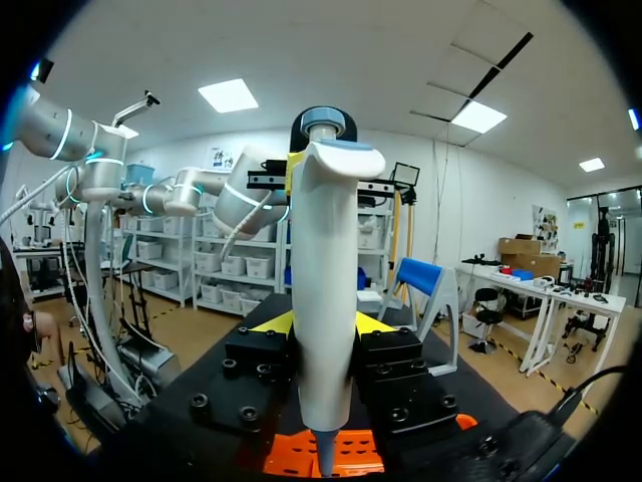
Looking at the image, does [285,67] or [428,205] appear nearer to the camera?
[285,67]

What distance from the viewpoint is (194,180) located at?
2.262ft

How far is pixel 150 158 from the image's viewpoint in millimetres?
2894

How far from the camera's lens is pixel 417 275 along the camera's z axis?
19.90 inches

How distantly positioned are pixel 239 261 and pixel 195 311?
0.959 metres

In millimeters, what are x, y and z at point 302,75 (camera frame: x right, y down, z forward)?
(-229, -1581, 1672)

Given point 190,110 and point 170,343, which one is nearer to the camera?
point 170,343

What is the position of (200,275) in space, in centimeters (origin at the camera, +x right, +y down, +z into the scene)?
(-170.2, 55.8, 248.1)

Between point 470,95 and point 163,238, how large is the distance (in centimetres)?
471.5

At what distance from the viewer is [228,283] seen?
2561mm

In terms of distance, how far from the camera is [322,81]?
176.9cm

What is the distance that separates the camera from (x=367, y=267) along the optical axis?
8.799 feet

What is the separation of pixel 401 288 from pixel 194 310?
270.5 cm

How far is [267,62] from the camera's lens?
4.720 feet

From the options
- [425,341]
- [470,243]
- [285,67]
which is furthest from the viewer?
[470,243]

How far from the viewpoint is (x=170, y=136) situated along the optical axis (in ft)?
8.705

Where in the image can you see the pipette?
(323, 291)

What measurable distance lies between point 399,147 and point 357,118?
28.94 inches
